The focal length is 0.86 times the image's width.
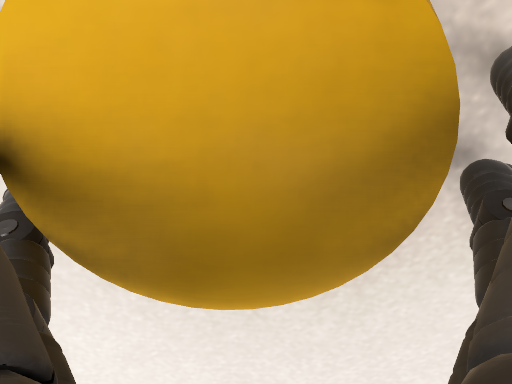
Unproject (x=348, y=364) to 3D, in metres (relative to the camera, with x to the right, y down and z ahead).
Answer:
(0.050, 0.093, 0.239)

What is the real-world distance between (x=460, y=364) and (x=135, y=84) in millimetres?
84

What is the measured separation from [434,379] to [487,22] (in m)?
0.198

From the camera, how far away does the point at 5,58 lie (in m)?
0.088

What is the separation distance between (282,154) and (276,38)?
22 mm

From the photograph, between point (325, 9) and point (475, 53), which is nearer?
point (325, 9)

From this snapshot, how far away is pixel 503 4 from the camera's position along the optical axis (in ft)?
0.422

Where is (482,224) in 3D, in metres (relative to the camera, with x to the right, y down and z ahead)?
(0.063, 0.009, 0.123)

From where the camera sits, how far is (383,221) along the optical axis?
106 mm

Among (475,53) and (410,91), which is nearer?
(410,91)

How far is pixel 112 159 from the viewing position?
0.090m

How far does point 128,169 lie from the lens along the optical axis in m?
0.090

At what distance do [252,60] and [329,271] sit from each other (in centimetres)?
6.0

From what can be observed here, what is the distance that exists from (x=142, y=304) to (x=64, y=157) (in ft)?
0.426

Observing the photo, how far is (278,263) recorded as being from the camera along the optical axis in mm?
108

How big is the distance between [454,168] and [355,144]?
9.0cm

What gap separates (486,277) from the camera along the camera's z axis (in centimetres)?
10.6

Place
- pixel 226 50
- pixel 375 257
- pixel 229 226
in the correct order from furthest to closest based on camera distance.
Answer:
pixel 375 257, pixel 229 226, pixel 226 50

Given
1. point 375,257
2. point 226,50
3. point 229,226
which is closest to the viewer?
point 226,50

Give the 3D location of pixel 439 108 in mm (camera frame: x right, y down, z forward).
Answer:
(39, -18, 95)

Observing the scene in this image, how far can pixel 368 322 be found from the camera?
21.7 centimetres

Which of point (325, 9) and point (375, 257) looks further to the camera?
point (375, 257)

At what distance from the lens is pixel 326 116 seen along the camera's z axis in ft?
0.281
